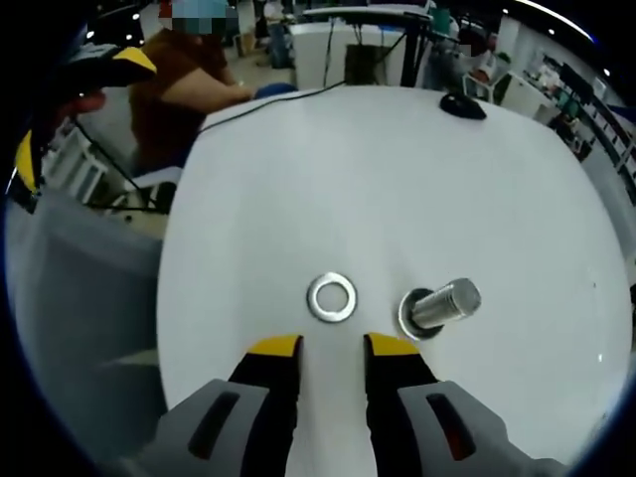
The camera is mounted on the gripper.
**What distance separates the white tabletop located at (297, 169) from the camera (inches)?**
8.2 inches

**Can you tell how far the surface at (455, 287) is from the camera (inches)?**
3.2 inches

**Distance of the surface at (432, 285) from the lens (inches)?**
5.8 inches

